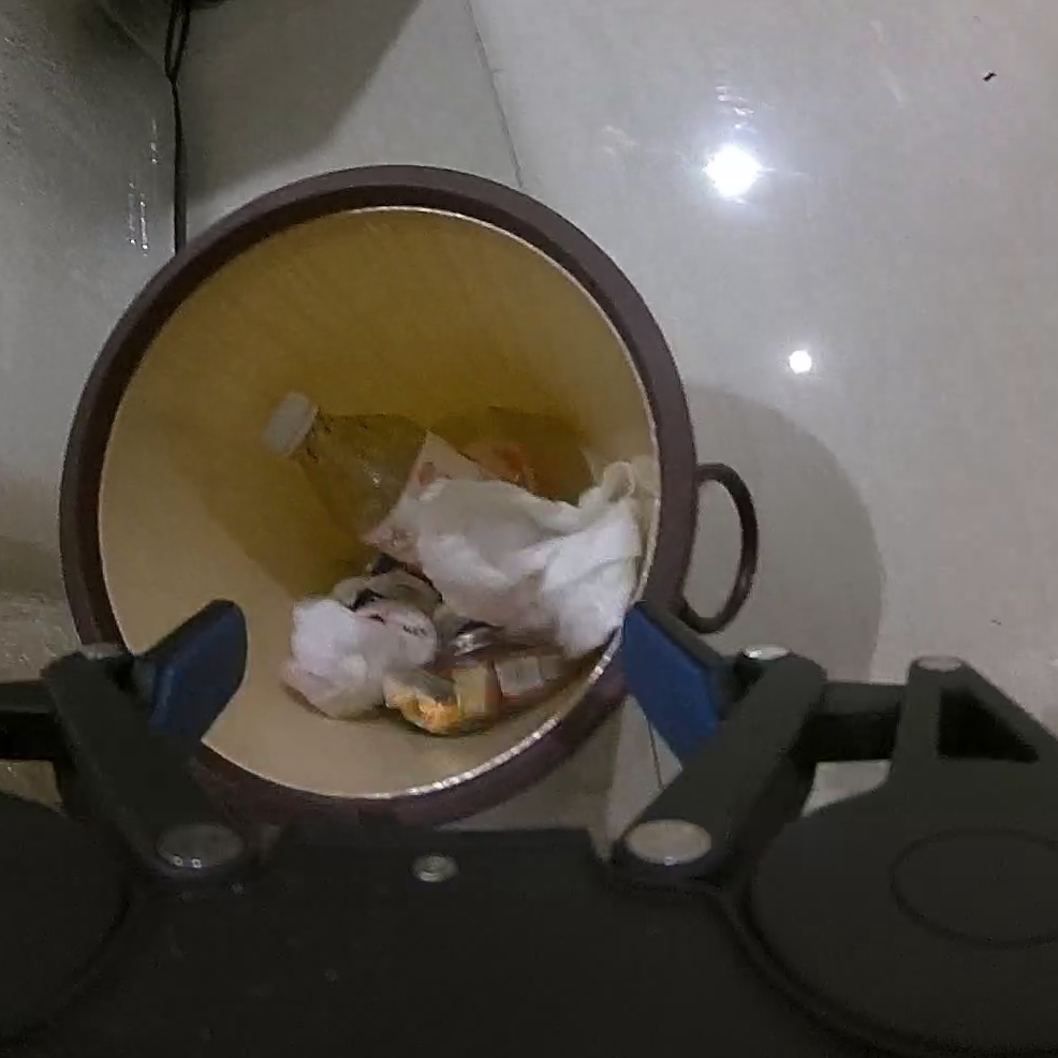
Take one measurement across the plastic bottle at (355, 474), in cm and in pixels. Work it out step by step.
True span ~ 6.3 cm
Edges: (328, 512), (399, 415)
Span in the image = sqrt((399 - 328)**2 + (512 - 415)**2) = 120 px
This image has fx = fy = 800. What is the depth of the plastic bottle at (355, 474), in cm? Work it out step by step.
Distance from the camera = focal length * true span / span in the image = 800 * 6.3 / 120 = 42.0 cm
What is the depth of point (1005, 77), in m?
0.487
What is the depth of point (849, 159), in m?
0.513
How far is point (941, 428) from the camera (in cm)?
45.2
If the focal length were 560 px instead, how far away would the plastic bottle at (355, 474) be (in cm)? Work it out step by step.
Distance from the camera = focal length * true span / span in the image = 560 * 6.3 / 120 = 29.4 cm
